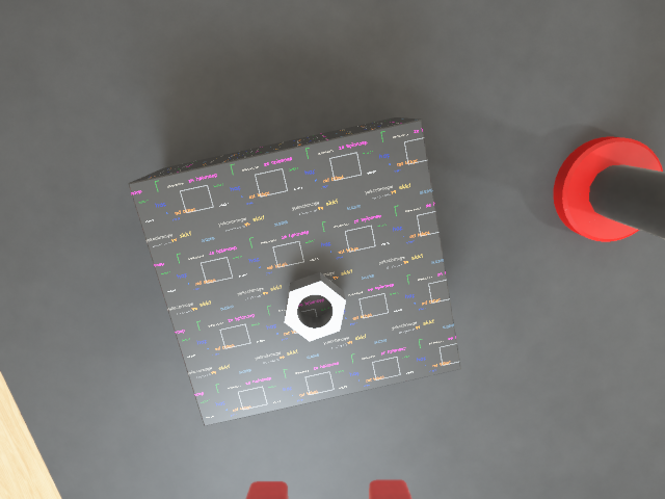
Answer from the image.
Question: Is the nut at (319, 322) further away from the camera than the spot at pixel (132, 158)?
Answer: no

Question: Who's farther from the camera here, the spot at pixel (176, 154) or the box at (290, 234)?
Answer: The more distant is the spot at pixel (176, 154).

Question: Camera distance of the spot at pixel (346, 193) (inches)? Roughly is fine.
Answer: That's 14 in.

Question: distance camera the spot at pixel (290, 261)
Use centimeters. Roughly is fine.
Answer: About 37 cm.

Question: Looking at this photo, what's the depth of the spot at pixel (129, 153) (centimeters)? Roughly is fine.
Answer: 44 cm, roughly.

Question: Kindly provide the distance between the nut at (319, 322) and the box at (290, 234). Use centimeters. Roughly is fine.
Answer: My estimate is 6 cm.

